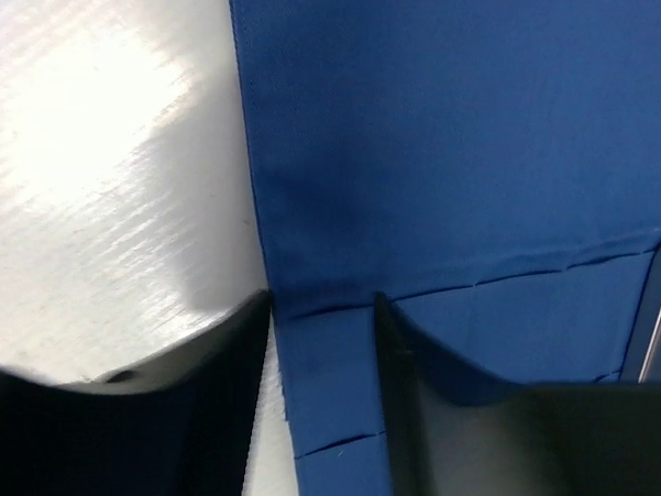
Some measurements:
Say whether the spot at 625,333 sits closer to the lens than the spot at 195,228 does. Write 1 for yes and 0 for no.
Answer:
0
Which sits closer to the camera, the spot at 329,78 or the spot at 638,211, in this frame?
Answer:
spot at 329,78
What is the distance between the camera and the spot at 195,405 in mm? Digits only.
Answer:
68
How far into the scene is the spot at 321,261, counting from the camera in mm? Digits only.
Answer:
151
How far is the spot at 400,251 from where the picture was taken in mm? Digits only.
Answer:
158
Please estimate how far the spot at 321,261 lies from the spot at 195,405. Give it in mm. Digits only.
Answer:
87
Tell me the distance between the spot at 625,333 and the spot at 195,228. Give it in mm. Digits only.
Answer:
202
